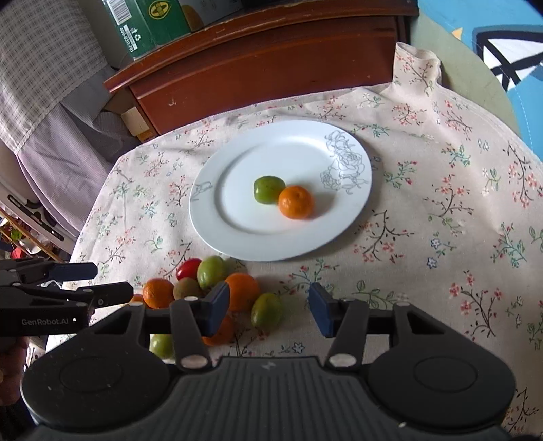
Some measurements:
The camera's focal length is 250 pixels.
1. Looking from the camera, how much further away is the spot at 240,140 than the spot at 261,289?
114 mm.
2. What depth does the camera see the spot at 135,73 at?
294 mm.
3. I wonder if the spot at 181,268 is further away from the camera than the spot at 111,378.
Yes.
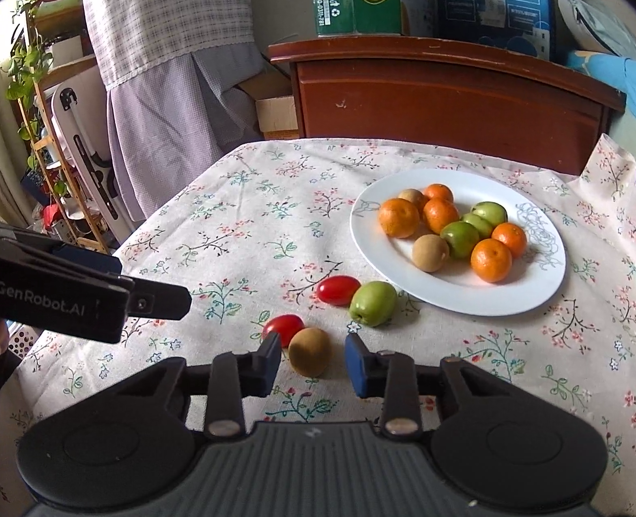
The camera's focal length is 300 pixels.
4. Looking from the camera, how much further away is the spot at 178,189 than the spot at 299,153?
189 mm.
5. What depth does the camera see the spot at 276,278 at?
239 mm.
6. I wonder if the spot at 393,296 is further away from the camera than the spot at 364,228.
No.
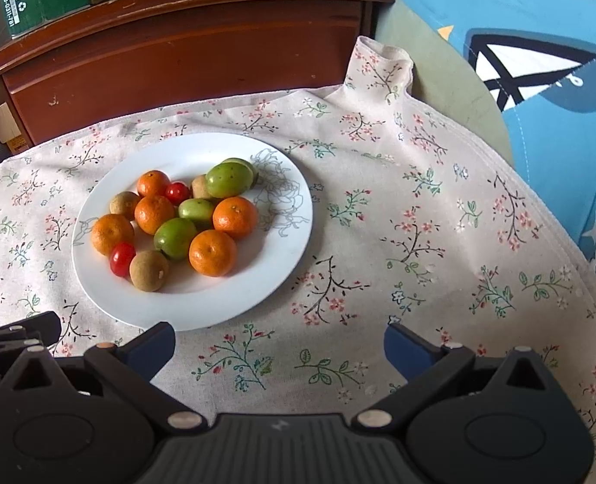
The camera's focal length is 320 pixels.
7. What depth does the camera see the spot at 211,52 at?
298 mm.
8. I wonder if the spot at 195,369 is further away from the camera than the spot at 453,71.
No.
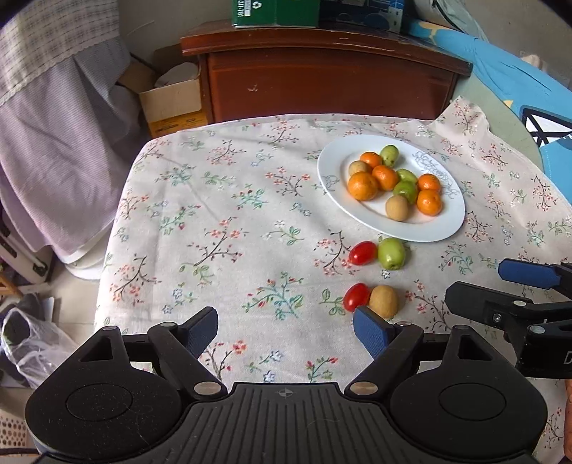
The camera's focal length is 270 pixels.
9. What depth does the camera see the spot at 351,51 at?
311 mm.
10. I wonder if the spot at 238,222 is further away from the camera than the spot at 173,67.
No.
